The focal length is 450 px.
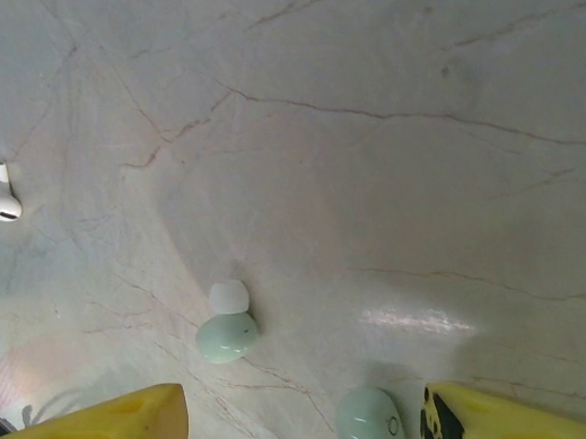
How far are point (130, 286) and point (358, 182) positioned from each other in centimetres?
12.4

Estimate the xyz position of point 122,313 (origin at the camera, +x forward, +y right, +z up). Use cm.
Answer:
(19.6, -7.6, -4.2)

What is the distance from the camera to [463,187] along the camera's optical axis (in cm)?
8.2

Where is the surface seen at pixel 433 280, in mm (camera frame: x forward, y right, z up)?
(91, 29, -13)

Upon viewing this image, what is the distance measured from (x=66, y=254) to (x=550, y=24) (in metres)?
0.22

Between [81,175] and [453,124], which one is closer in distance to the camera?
[453,124]

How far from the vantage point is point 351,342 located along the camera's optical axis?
0.11 metres

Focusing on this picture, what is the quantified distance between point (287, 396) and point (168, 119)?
0.302 ft

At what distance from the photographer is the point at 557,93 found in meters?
0.07

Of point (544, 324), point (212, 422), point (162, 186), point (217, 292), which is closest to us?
point (544, 324)

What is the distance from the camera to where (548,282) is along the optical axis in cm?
7.6

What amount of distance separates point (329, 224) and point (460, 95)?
0.04m

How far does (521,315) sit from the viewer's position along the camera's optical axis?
8.1 centimetres

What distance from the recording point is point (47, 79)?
18.3 cm

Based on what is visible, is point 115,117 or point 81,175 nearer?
point 115,117

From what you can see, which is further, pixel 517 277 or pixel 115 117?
pixel 115 117

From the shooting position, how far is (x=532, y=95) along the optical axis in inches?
2.80

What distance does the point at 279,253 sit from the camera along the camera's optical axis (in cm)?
11.9

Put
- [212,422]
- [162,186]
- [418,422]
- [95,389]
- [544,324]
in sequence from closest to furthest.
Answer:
[544,324] < [418,422] < [162,186] < [212,422] < [95,389]

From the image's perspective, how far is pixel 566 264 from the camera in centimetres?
7.4

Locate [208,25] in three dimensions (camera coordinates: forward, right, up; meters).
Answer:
(0.115, -0.022, 0.049)

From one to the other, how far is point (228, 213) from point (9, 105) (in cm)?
15.9
